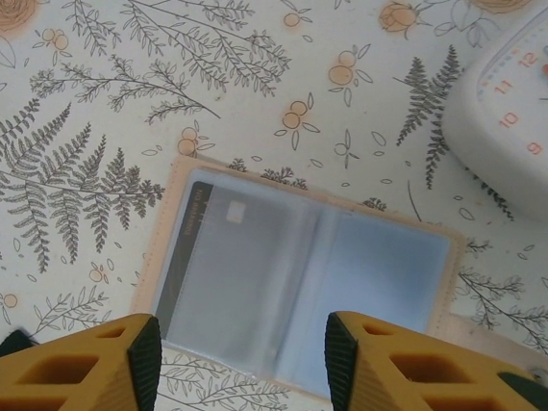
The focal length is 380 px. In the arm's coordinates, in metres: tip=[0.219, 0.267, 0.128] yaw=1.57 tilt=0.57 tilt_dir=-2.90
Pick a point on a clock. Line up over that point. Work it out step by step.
Clock: pixel (495, 115)
Going straight down, the gripper lands at: (274, 276)
Offset right in the image ≈ 0.103 m
Offset up in the image ≈ 0.076 m
Image right, in the arm's axes = (cos(yaw), sin(yaw)) = (cos(1.57), sin(1.57)) = (0.001, 1.000)
Image up, in the arm's axes = (-sin(yaw), cos(yaw)) = (-1.000, 0.001)
Move = offset right * image right + offset up * image up = 0.103 * (0.001, 1.000) + 0.076 * (-1.000, 0.001) = (-0.076, 0.103) m
New position = tip + move = (0.219, 0.267) + (-0.076, 0.103) = (0.143, 0.370) m
Length of the move = sqrt((-0.076)^2 + 0.103^2) = 0.128 m
Lined up before the move (within 0.02 m)? 0.128 >= 0.02, so no
